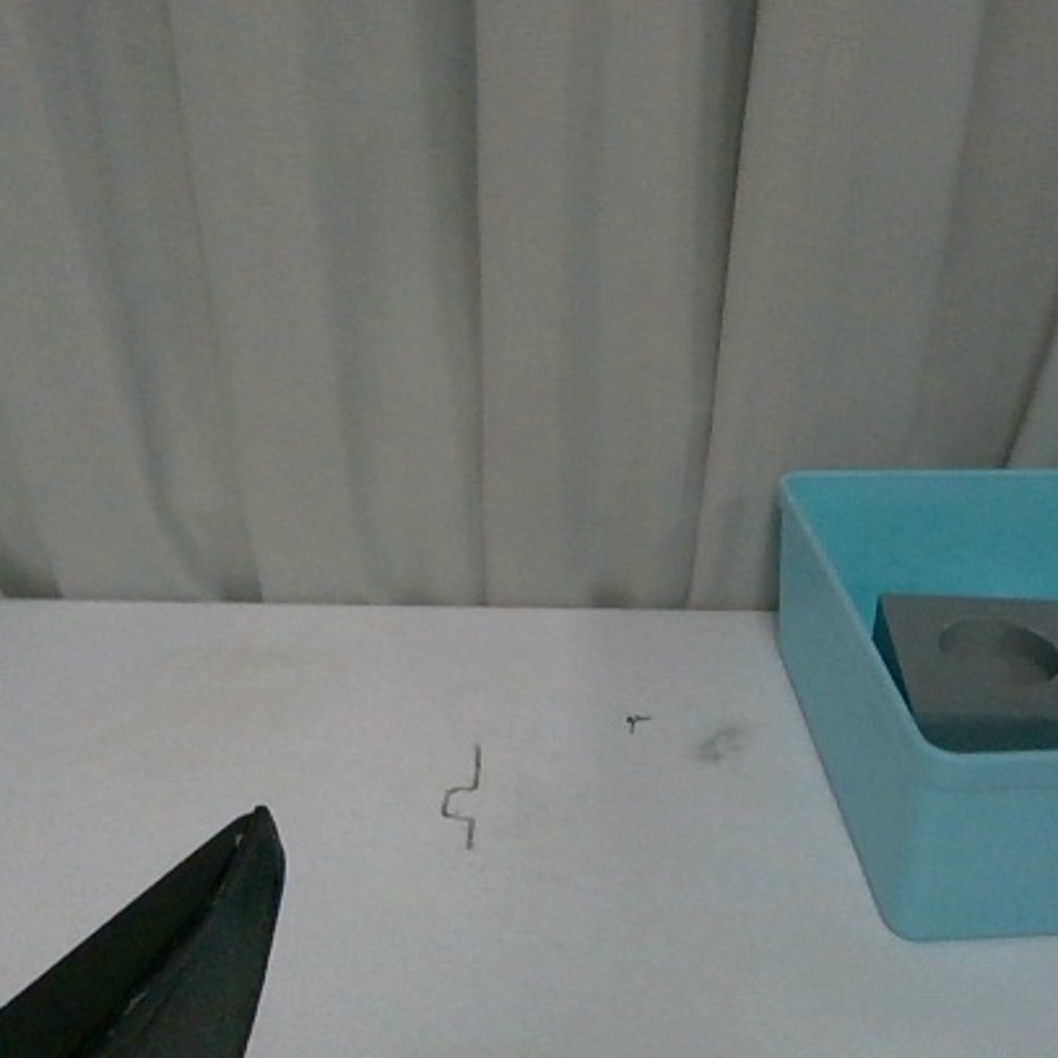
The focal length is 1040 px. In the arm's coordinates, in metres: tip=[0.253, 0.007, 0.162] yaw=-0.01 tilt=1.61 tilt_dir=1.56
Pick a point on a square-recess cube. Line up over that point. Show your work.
Square-recess cube: at (996, 674)
Where the gripper would land: below the image
Offset right in the image ≈ 0.170 m
Offset up in the image ≈ 0.295 m
Image right, in the arm's axes = (cos(yaw), sin(yaw)) = (cos(-0.01), sin(-0.01)) = (1.000, -0.010)
Image up, in the arm's axes = (-sin(yaw), cos(yaw)) = (0.010, 1.000)
Move = offset right * image right + offset up * image up = 0.170 * (1.000, -0.010) + 0.295 * (0.010, 1.000) = (0.173, 0.293) m
Target = tip + move = (0.253, 0.007) + (0.173, 0.293) = (0.426, 0.300) m
Length of the move = sqrt(0.173^2 + 0.293^2) = 0.340 m
Lined up before the move (within 0.02 m)? 0.340 >= 0.02, so no
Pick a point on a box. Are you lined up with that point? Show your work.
Box: at (996, 843)
Where the gripper would land: below the image
Offset right in the image ≈ 0.145 m
Offset up in the image ≈ 0.209 m
Image right, in the arm's axes = (cos(yaw), sin(yaw)) = (cos(-0.01), sin(-0.01)) = (1.000, -0.010)
Image up, in the arm's axes = (-sin(yaw), cos(yaw)) = (0.010, 1.000)
Move = offset right * image right + offset up * image up = 0.145 * (1.000, -0.010) + 0.209 * (0.010, 1.000) = (0.147, 0.208) m
Target = tip + move = (0.253, 0.007) + (0.147, 0.208) = (0.400, 0.215) m
Length of the move = sqrt(0.147^2 + 0.208^2) = 0.255 m
Lined up (within 0.02 m)? 0.255 >= 0.02, so no
